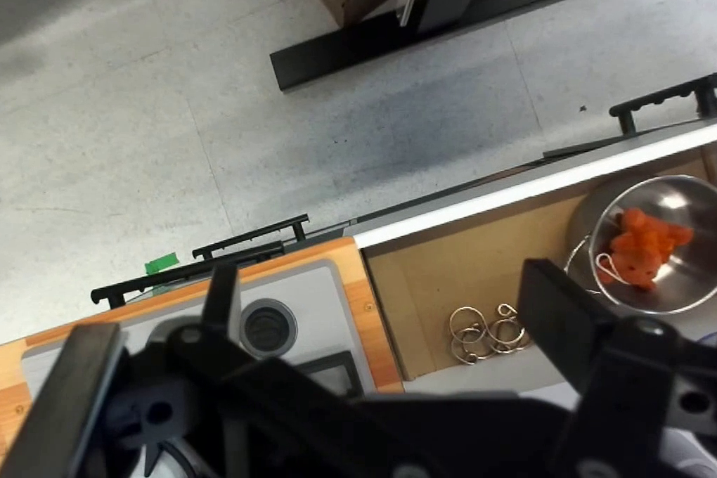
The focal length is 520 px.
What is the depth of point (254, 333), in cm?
41.9
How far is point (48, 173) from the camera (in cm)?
106.0
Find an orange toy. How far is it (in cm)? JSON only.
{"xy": [643, 248], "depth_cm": 43.9}
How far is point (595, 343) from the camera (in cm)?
12.3
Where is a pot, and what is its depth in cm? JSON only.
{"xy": [713, 256], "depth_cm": 43.1}
